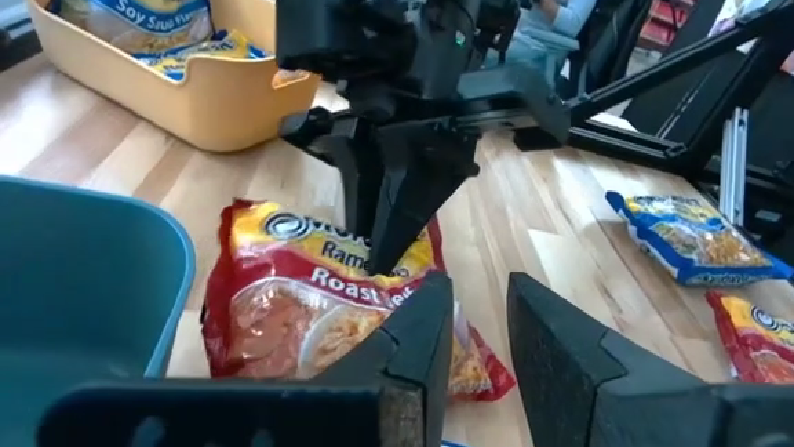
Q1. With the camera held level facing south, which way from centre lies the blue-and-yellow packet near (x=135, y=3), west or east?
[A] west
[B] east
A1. [B] east

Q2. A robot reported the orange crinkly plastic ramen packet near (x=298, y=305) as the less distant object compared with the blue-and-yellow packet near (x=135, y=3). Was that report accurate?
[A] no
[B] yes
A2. [B] yes

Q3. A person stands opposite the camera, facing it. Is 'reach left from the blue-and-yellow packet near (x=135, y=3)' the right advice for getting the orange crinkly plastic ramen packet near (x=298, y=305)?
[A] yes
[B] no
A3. [A] yes

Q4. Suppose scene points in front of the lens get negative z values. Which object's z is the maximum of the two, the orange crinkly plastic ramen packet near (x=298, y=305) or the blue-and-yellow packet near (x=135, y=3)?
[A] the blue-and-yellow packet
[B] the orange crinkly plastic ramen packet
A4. [B] the orange crinkly plastic ramen packet

